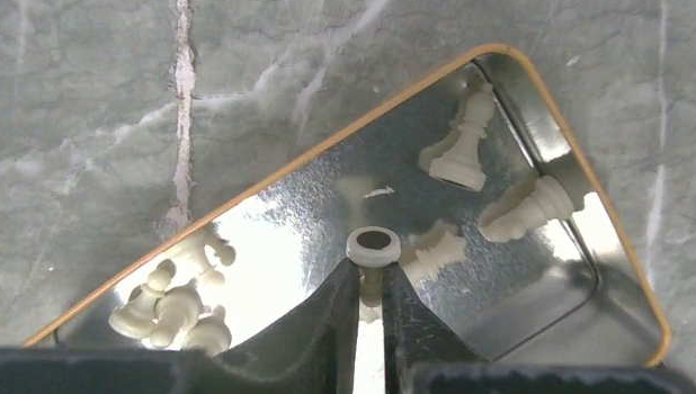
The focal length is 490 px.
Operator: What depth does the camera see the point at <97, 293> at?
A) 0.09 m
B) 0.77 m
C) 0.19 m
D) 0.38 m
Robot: C
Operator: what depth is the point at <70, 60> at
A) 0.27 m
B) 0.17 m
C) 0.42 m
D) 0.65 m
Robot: B
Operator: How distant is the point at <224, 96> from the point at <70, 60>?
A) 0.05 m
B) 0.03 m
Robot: A
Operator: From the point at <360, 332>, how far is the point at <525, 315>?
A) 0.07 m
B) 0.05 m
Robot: A
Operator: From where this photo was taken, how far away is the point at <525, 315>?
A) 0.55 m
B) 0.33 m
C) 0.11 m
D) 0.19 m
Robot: D
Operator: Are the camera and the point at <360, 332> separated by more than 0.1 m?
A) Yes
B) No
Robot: A
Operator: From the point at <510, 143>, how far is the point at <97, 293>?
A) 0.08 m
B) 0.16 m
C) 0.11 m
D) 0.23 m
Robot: B
